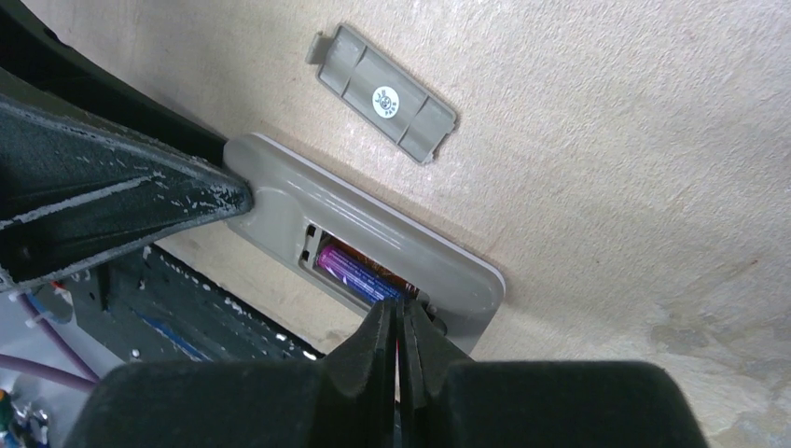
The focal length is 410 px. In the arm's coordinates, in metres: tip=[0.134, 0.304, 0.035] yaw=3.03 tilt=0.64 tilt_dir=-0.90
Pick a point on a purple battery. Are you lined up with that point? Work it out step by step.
Purple battery: at (339, 263)
Where the gripper would land if lowered vertically: (407, 291)
Gap right in the picture: about -0.029 m
Gap up in the picture: about 0.007 m
Picture right, in the arm's axes = (cos(yaw), sin(yaw)) = (cos(3.03), sin(3.03)) = (-0.994, 0.111)
Picture up, in the arm's axes = (-sin(yaw), cos(yaw)) = (-0.111, -0.994)
Move = gap right * picture right + gap up * picture up = -0.029 * (-0.994, 0.111) + 0.007 * (-0.111, -0.994) = (0.028, -0.010) m
New position = tip + move = (0.134, 0.304) + (0.028, -0.010) = (0.162, 0.294) m
Length of the move = sqrt(0.028^2 + (-0.010)^2) = 0.030 m
Lined up (within 0.02 m)? 0.030 >= 0.02, so no
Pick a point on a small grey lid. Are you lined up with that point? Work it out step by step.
Small grey lid: at (358, 72)
Where the gripper would land if lowered vertically: (407, 291)
Gap right in the picture: about -0.027 m
Gap up in the picture: about 0.077 m
Picture right, in the arm's axes = (cos(yaw), sin(yaw)) = (cos(3.03), sin(3.03)) = (-0.994, 0.111)
Picture up, in the arm's axes = (-sin(yaw), cos(yaw)) = (-0.111, -0.994)
Move = gap right * picture right + gap up * picture up = -0.027 * (-0.994, 0.111) + 0.077 * (-0.111, -0.994) = (0.018, -0.080) m
New position = tip + move = (0.134, 0.304) + (0.018, -0.080) = (0.152, 0.224) m
Length of the move = sqrt(0.018^2 + (-0.080)^2) = 0.082 m
Lined up (within 0.02 m)? 0.082 >= 0.02, so no
